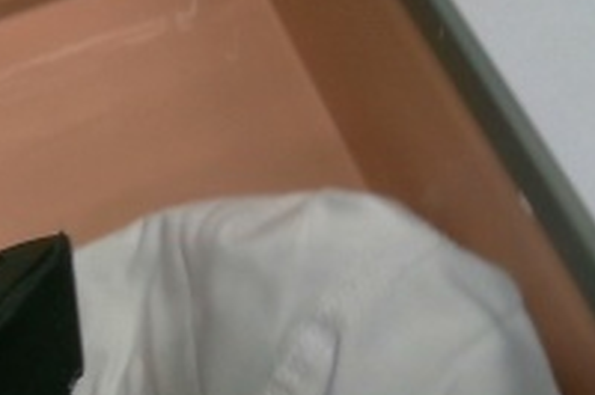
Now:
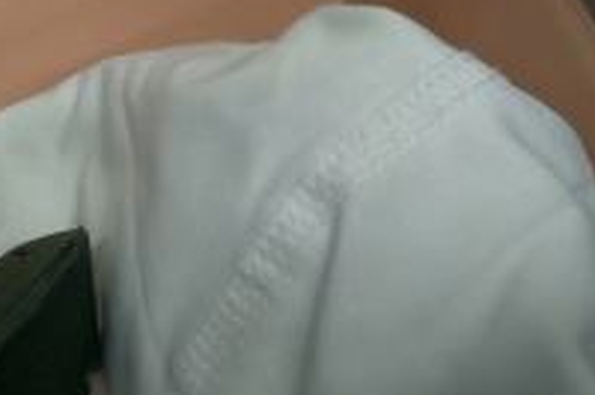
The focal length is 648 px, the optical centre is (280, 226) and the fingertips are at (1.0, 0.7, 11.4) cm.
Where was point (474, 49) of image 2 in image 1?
[433, 210]
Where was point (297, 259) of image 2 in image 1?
[312, 371]
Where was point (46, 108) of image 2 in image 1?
[116, 245]
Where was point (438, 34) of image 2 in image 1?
[407, 203]
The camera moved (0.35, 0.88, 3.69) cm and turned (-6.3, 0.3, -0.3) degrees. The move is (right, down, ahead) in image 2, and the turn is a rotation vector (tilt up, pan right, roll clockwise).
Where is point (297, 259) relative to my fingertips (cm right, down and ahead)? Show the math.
In image 1: (312, 371)
Lens distortion: small
With the camera's turn undone = (312, 371) rotated by (6.3, -0.3, 0.3) degrees = (307, 298)
Parallax in y = 298 - 259 = 39 px
Pixels from centre = 298 - 226 = 72 px
Depth = (focal length · move down - pixels from centre · move ahead) / parallax = (648 · 0.88 - 72 · 3.69) / 39 = (570.24 - 265.68) / 39 = 304.56 / 39 = 7.8 cm
Right of the camera = (x - centre x) · depth / focal length = (297 - 280) · 7.8 / 648 = 0.2 cm
Down from the camera = (y - centre y) · depth / focal length = (259 - 226) · 7.8 / 648 = 0.4 cm
Offset = (right, down, depth) - fingertips = (0.2, 0.4, 7.8) - (1.0, 0.7, 11.4) = (-0.8, -0.3, -3.6) cm
Would closing now pinch that exact spot? maybe
